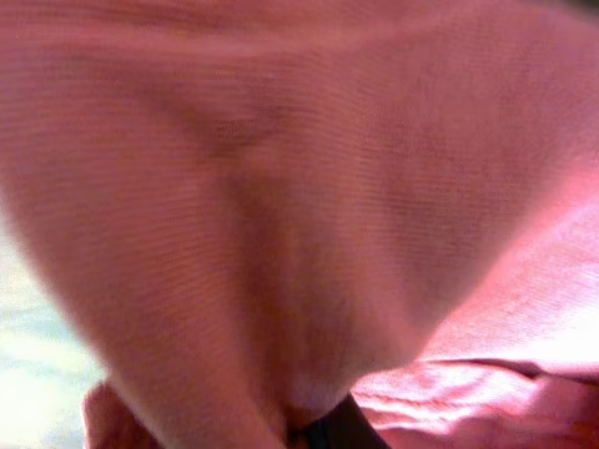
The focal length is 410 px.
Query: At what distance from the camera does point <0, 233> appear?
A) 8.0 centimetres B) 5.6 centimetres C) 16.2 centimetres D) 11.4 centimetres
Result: D)
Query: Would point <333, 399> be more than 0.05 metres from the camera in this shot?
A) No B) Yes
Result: B)
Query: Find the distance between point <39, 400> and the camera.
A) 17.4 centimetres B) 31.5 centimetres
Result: A)
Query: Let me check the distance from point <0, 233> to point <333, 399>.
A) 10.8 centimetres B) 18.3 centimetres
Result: A)
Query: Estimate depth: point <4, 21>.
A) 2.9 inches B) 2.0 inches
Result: A)
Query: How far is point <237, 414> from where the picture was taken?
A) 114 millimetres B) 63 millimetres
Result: B)
